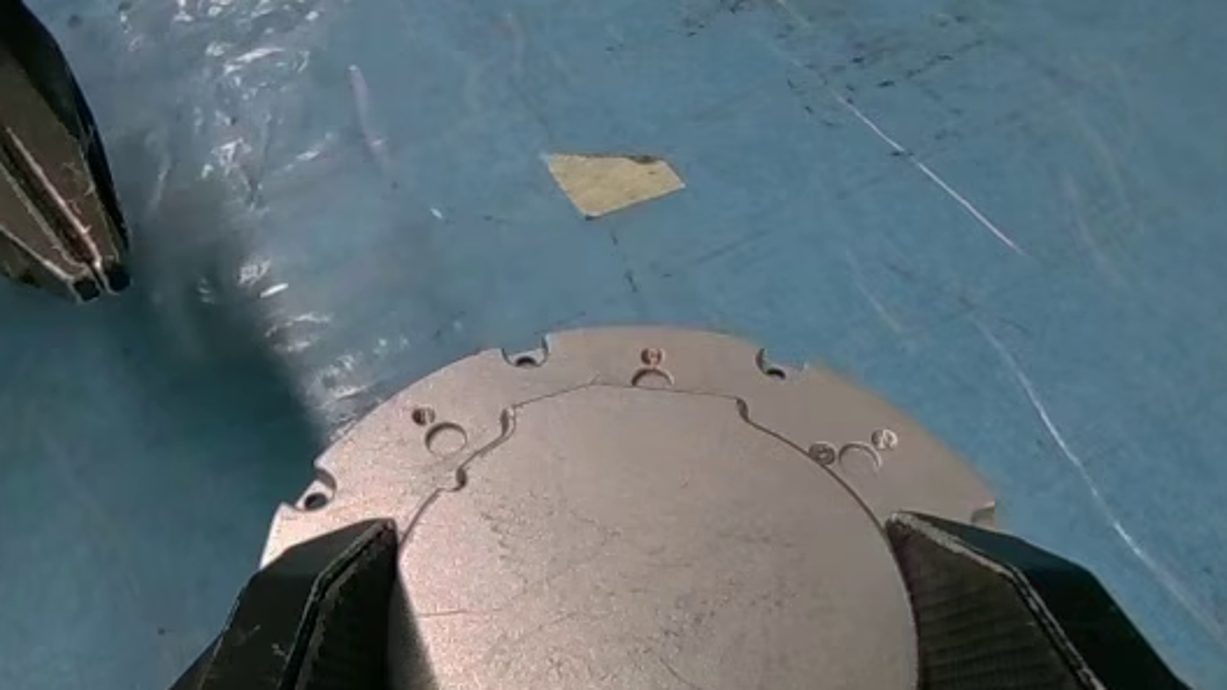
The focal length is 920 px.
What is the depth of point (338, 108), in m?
0.249
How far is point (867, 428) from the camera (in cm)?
11.3
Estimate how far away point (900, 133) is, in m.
0.204
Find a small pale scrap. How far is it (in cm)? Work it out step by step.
Location: (603, 182)
Edges: (561, 185), (682, 185)
Span in the image = 682 - 561 = 121 px
Real span ≈ 2.8 cm
Depth = focal length · real span / span in the image = 920 · 2.8 / 121 = 21.3 cm
